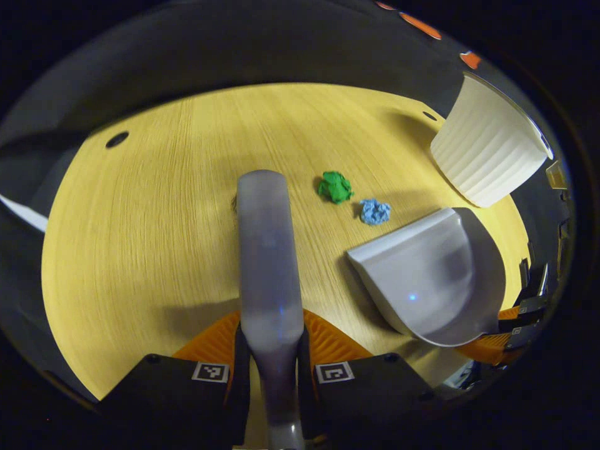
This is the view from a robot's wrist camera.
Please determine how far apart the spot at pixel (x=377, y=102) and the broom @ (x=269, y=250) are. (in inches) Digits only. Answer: 17.5
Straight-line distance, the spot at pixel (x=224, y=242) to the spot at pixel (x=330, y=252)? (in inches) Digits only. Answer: 3.8
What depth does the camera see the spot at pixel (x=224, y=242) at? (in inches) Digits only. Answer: 6.6
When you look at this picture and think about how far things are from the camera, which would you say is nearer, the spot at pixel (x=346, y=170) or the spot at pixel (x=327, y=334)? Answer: spot at pixel (x=327, y=334)
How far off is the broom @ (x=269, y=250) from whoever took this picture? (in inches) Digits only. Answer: 4.2
